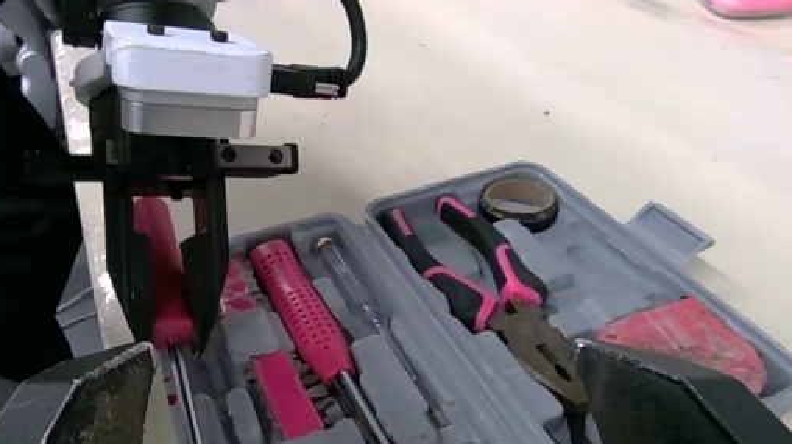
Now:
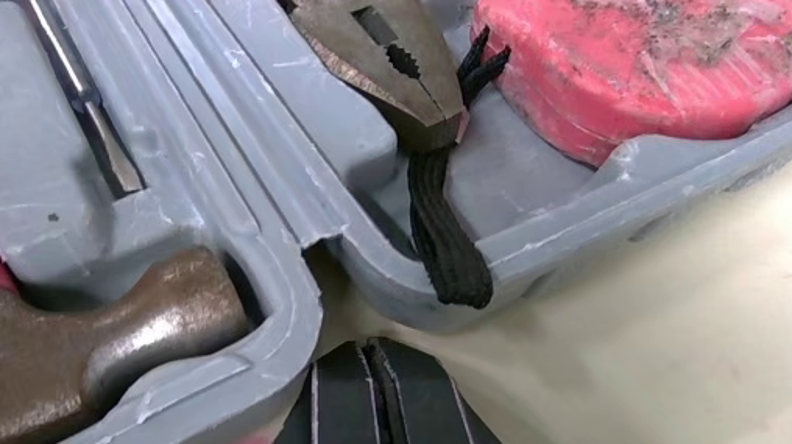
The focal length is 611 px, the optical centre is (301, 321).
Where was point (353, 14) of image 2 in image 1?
[537, 347]
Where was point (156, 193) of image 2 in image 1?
[456, 427]
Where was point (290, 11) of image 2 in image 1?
[506, 343]
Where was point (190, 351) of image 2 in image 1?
out of view
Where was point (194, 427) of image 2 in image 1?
out of view
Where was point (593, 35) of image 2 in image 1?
hidden
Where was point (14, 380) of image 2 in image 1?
out of view
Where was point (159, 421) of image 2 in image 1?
out of view
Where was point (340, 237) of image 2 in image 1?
out of view
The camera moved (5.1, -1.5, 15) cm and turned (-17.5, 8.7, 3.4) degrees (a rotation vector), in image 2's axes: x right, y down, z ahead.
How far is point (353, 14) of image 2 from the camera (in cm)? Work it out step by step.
In image 1: (537, 347)
Lens distortion: small
With the camera's turn undone = (537, 347) rotated by (17.5, -8.7, -3.4) degrees = (437, 148)
Parallax in y = 148 - 14 = 134 px
Pixels from centre = 148 - 321 = -173 px
Depth = (focal length * move down - pixels from centre * move ahead) / parallax = (611 * (-1.5) - (-173) * 15) / 134 = (-916.5 - (-2595)) / 134 = 1678.5 / 134 = 12.5 cm
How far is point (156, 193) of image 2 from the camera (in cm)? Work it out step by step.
In image 1: (456, 427)
Lens distortion: small
With the camera's turn undone = (456, 427) rotated by (17.5, -8.7, -3.4) degrees = (359, 232)
Parallax in x = 359 - 156 = 203 px
Pixels from centre = 359 - 301 = 58 px
Depth = (focal length * move right - pixels from centre * move ahead) / parallax = (611 * 5.1 - 58 * 15) / 203 = (3116.1 - 870) / 203 = 2246.1 / 203 = 11.1 cm
